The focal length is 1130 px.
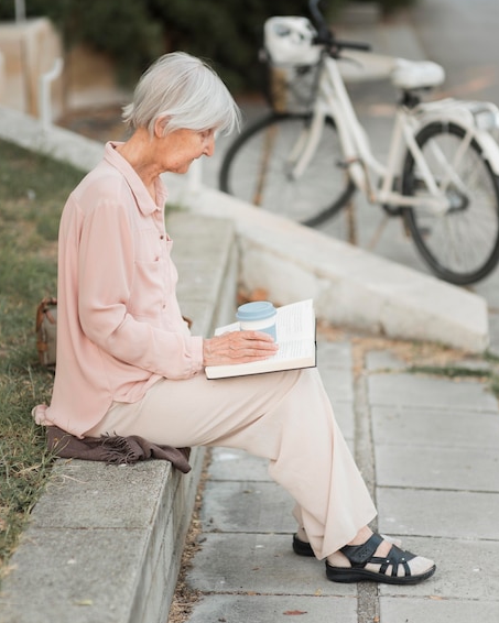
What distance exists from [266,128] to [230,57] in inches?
164

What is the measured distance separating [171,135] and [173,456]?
894 mm

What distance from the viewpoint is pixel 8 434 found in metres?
3.40

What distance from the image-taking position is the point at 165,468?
10.3ft

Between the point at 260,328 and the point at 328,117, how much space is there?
3.68 meters

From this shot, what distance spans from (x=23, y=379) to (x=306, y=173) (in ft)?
11.1

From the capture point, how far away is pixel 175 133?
311 cm

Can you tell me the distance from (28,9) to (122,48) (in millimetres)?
932

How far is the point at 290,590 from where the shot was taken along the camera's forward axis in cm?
330

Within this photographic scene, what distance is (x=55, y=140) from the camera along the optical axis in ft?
22.6

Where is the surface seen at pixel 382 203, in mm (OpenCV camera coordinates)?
(734, -598, 6225)

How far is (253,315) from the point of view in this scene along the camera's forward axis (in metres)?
3.16

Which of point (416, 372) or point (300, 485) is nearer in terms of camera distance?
point (300, 485)

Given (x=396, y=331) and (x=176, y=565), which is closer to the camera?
(x=176, y=565)

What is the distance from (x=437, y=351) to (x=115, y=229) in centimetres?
264

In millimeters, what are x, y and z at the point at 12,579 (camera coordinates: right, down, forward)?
(-536, 607, 2568)

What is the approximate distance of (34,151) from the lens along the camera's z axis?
6640mm

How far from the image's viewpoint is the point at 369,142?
30.1 ft

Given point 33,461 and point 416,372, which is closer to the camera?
point 33,461

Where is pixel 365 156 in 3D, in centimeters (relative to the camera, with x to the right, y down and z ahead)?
(65, -87, 633)

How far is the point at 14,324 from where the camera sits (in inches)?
173
